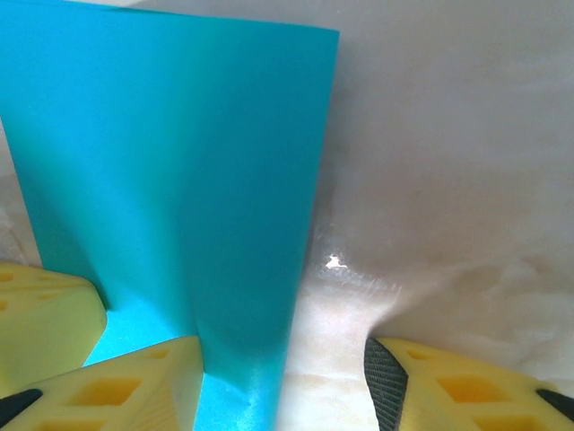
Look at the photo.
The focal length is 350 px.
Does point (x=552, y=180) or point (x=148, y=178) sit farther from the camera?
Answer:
point (x=148, y=178)
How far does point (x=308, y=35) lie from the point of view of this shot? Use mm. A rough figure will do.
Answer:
63
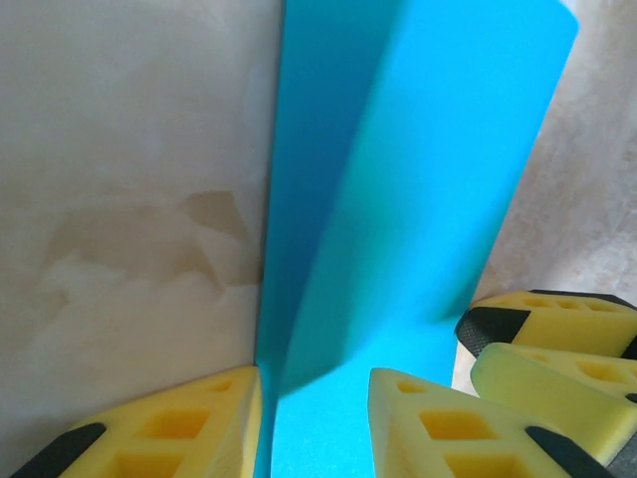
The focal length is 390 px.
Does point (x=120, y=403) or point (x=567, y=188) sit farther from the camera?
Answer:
point (x=567, y=188)
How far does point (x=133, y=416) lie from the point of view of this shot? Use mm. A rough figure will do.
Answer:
67
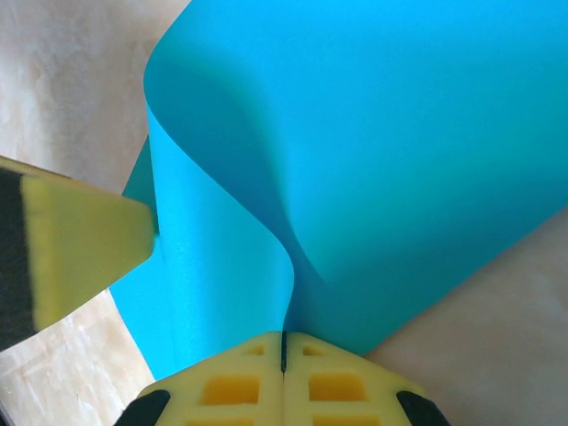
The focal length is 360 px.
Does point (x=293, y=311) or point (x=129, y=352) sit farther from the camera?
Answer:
point (x=129, y=352)
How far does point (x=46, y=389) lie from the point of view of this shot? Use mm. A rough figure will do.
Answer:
223
